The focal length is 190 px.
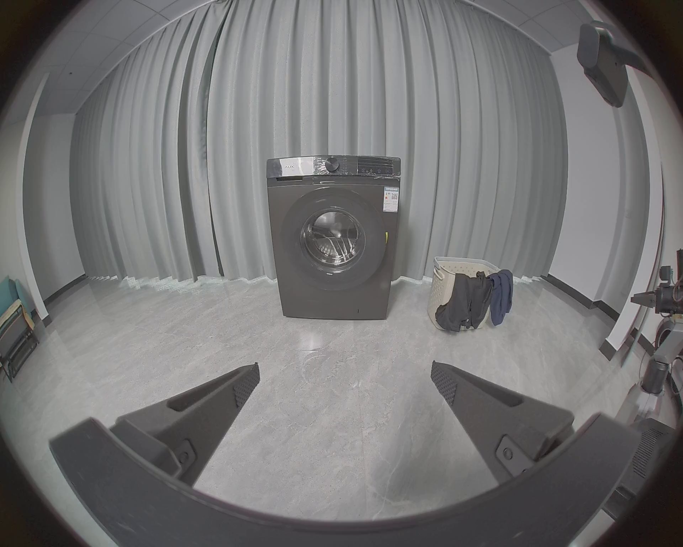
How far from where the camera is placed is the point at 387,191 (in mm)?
753

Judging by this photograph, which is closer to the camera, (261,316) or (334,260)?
(334,260)

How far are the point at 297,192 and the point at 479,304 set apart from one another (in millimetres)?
1001

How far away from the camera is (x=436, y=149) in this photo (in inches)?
42.81

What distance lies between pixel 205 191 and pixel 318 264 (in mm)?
1175

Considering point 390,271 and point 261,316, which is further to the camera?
point 261,316

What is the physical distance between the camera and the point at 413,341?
2.885 ft

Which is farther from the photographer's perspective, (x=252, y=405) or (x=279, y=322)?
(x=279, y=322)

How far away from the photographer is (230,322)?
3.228ft

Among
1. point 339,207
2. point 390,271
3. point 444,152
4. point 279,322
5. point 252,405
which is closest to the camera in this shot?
point 252,405

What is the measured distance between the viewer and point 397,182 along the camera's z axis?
734mm

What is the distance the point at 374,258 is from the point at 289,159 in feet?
1.90

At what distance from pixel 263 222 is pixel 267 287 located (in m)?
0.51

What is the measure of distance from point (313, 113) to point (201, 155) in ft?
2.98

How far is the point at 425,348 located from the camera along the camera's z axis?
2.705ft

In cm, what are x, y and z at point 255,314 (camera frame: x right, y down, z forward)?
(-52.9, 25.9, 107.8)

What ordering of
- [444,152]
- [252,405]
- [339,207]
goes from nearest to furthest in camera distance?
[252,405] → [339,207] → [444,152]

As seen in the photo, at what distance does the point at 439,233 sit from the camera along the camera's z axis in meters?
1.38

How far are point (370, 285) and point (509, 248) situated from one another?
1612mm

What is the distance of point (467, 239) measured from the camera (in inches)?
54.98

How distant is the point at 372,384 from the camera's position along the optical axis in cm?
66.2

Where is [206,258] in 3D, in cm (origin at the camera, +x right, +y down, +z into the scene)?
(-118.8, -12.5, 141.1)

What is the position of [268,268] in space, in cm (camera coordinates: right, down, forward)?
(-60.4, -3.5, 149.2)
